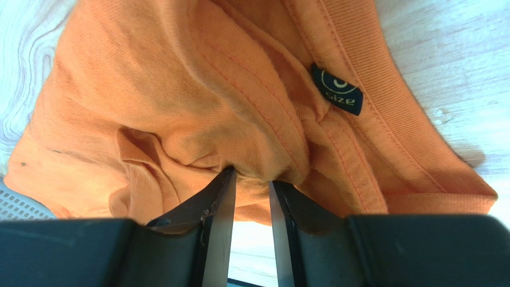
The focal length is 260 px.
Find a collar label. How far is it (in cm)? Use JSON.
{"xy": [337, 89], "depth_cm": 9.1}
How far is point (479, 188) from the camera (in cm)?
10.1
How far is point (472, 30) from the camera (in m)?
0.069
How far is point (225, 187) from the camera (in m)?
0.110
